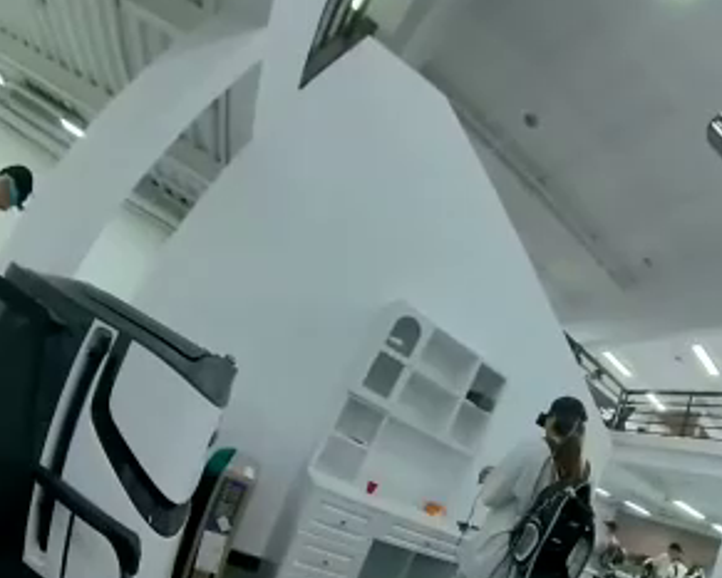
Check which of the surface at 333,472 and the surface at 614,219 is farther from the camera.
The surface at 614,219.
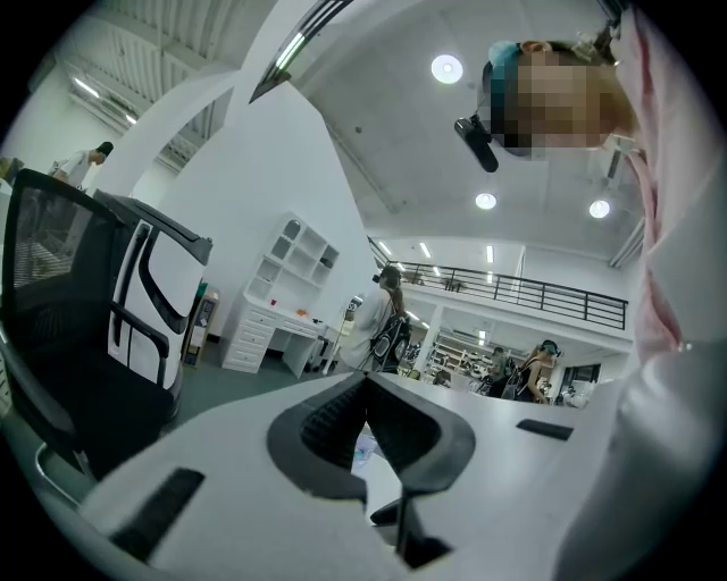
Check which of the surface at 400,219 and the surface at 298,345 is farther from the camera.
The surface at 400,219.
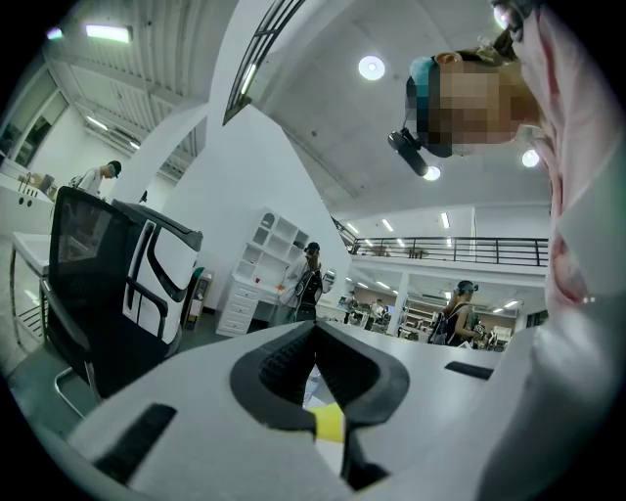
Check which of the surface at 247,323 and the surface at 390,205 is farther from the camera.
The surface at 390,205.
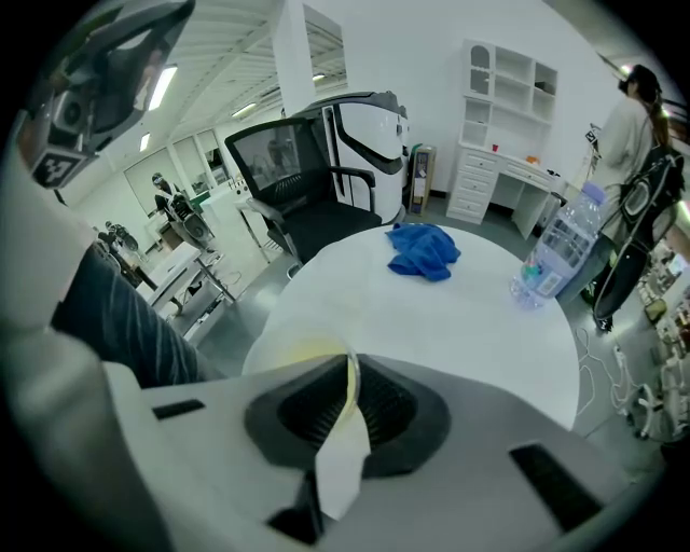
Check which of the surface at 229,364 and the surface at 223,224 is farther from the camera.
The surface at 223,224.
